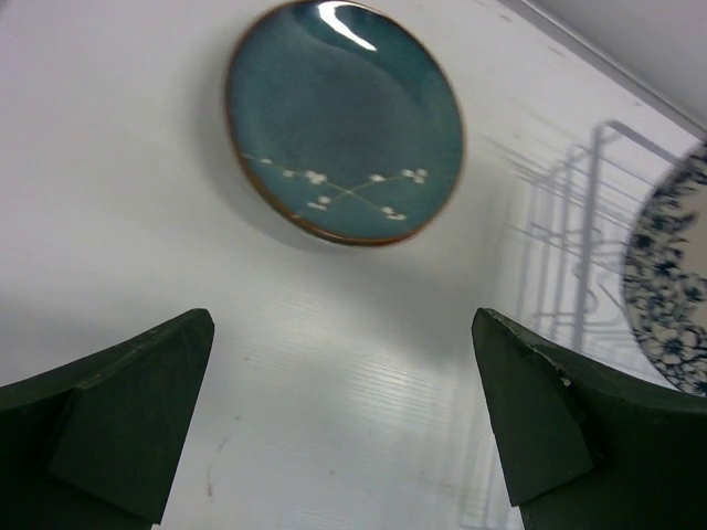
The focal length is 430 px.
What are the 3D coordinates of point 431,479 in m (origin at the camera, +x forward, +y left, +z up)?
(0.385, -0.067, -0.187)

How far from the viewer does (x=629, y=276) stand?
0.32m

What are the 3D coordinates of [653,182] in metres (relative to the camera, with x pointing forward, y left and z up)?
(0.565, -0.393, 0.117)

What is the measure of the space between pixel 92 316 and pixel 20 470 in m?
0.28

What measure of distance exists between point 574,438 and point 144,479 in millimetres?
97

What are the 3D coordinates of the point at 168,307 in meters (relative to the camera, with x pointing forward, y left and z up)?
(0.326, 0.142, -0.027)

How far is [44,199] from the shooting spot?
1.002ft

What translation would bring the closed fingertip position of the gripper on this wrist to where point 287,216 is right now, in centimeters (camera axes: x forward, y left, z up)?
(17.3, 4.5, 5.7)

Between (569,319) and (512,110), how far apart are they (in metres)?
0.24

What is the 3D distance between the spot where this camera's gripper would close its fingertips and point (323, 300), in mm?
223

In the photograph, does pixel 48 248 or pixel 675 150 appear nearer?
pixel 48 248

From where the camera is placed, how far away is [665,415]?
5.7 centimetres

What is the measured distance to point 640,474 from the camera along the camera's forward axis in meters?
0.06

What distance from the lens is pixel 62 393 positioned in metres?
0.08

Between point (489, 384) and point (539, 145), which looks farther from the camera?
point (539, 145)

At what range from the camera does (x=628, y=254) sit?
328 millimetres

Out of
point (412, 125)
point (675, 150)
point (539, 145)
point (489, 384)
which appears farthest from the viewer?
point (675, 150)

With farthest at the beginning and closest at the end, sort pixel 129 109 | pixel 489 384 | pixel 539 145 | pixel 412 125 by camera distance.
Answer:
pixel 539 145, pixel 412 125, pixel 129 109, pixel 489 384

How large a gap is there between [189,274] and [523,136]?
38.7 cm

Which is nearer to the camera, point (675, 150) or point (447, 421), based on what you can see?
point (447, 421)

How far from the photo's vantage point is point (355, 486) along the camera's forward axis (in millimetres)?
359

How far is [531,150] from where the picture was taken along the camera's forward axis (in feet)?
1.61

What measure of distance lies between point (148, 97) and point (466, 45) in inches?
13.29

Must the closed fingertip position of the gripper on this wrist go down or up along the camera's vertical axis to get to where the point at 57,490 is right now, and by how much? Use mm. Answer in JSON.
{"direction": "down", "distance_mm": 22}

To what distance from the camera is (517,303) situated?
450 millimetres

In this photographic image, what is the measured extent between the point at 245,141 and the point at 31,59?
168 mm

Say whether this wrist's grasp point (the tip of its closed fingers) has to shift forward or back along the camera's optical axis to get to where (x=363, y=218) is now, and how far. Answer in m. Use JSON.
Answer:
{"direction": "forward", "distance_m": 0.203}
